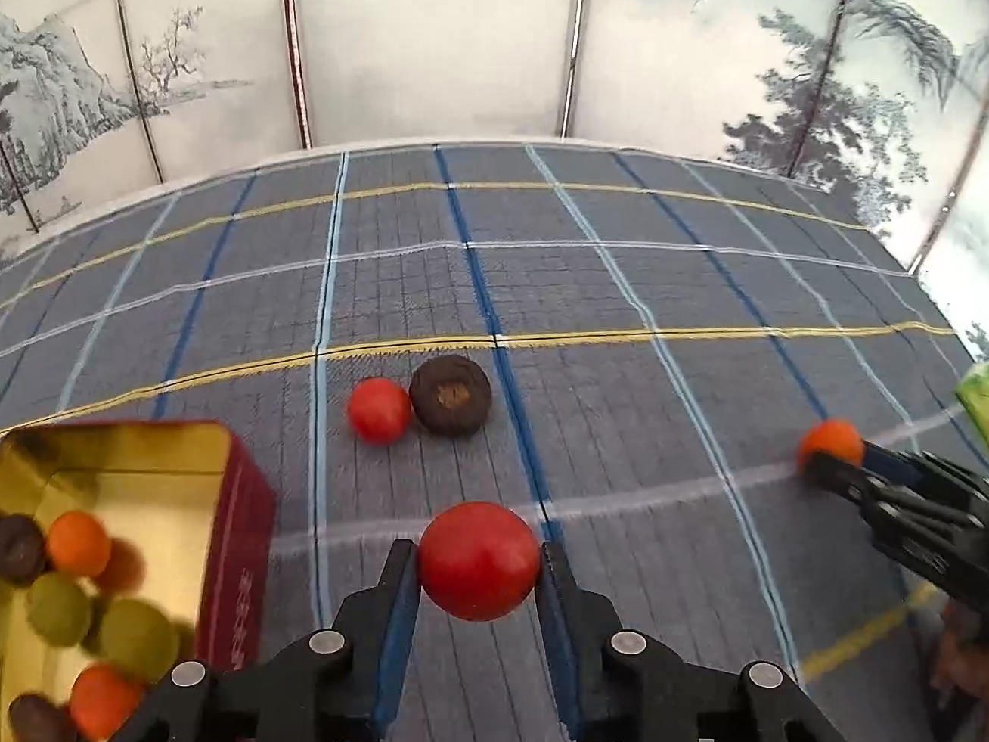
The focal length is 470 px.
A person faces the camera. To push the dark brown fruit located at <449, 386> toward the orange located at <88, 536>, which way should they slide it, their left or right?
right

Counting the orange located at <88, 536> and the dark brown fruit located at <449, 386>, how many lie further left in the image than the dark brown fruit located at <449, 386>: none or one?
one

